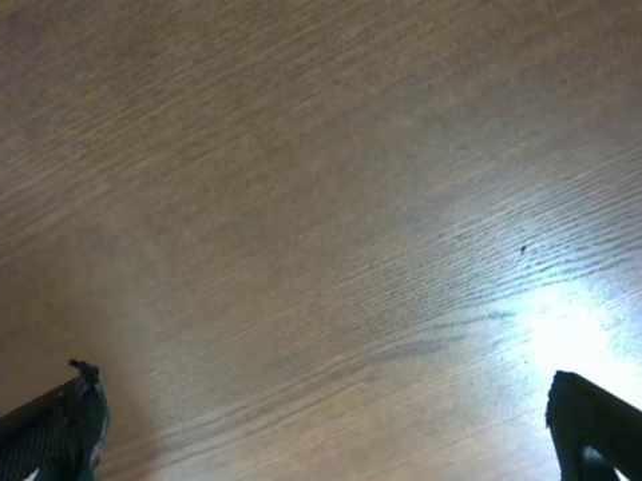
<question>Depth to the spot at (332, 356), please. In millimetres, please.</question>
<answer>270 millimetres</answer>
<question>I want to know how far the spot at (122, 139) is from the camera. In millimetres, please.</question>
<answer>227 millimetres</answer>
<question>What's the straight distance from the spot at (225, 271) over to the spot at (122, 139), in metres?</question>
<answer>0.090 metres</answer>
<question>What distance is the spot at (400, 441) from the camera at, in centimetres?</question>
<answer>29.2 centimetres</answer>
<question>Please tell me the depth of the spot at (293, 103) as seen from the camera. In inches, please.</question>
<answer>8.9 inches</answer>
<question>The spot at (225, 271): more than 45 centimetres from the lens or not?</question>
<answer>no</answer>
